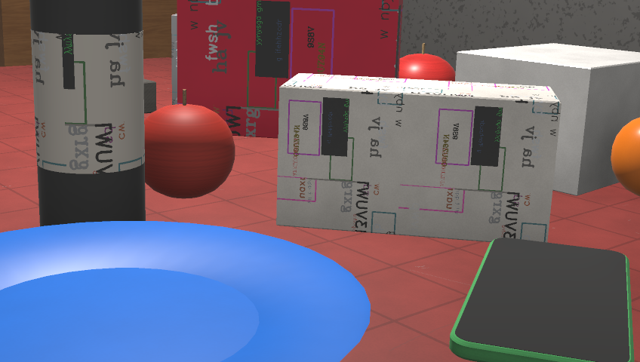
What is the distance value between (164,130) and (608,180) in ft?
1.075

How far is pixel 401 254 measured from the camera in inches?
19.55

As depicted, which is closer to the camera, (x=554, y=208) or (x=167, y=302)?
(x=167, y=302)

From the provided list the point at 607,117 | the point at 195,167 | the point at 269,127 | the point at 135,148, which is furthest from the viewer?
the point at 269,127

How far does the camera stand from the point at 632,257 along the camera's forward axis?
1.657 feet

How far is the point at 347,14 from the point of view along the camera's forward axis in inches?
29.70

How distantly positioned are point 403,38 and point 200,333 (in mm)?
1002

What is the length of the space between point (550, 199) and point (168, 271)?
0.220 m

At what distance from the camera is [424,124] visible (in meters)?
0.512

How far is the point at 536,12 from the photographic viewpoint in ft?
3.743

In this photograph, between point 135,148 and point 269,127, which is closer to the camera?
point 135,148

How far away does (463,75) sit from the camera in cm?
68.5

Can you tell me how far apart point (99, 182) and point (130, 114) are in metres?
0.041

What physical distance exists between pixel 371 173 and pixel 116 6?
17.1cm

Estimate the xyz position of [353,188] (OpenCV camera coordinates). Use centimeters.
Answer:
(2.0, 0.5, 52.7)

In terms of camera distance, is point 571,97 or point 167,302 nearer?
point 167,302

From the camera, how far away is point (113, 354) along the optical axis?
1.163 ft

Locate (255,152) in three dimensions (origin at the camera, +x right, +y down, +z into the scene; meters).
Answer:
(-0.053, -0.023, 0.733)

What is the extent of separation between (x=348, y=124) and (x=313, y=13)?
26.5cm

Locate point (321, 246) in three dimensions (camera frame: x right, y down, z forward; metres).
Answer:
(0.001, 0.037, 0.504)

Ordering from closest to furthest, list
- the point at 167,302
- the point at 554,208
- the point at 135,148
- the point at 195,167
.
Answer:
the point at 167,302, the point at 135,148, the point at 195,167, the point at 554,208

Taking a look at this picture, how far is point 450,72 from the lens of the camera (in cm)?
85.8

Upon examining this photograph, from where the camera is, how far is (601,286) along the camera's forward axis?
43.5 centimetres
